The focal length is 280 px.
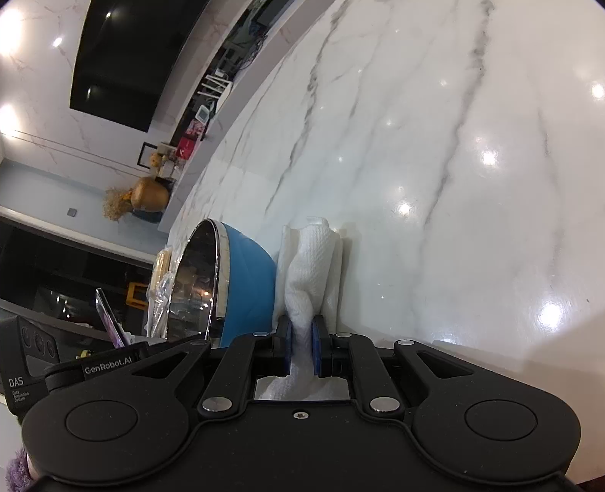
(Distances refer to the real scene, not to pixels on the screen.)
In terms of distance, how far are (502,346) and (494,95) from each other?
0.118 meters

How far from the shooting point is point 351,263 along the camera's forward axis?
162 mm

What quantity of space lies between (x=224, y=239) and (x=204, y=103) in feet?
5.901

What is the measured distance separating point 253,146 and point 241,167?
0.119ft

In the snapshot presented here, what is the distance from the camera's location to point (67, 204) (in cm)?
195.9

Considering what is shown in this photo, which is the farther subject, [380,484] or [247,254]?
[247,254]

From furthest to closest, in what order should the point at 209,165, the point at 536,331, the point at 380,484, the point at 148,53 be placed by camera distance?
1. the point at 148,53
2. the point at 209,165
3. the point at 536,331
4. the point at 380,484

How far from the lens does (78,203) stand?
2.034 metres

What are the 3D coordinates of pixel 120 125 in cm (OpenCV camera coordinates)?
(-131.3, -88.8, 163.4)

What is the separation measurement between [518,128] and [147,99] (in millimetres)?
1921

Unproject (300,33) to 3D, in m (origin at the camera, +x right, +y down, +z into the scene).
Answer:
(-0.009, -0.978, 1.053)

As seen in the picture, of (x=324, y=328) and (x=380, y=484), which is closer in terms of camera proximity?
(x=380, y=484)

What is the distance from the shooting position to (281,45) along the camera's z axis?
110.5 centimetres

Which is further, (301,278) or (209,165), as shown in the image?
(209,165)

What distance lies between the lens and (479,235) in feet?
0.338

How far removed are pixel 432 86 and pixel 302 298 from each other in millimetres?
146

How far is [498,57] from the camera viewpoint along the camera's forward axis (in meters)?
0.103

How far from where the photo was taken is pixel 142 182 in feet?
6.758

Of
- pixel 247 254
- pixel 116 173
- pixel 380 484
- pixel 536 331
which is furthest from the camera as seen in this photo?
pixel 116 173

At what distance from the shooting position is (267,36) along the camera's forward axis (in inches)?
46.49

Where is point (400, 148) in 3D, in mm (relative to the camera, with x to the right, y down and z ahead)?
(57, -58, 154)

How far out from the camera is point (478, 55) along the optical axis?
4.54 inches
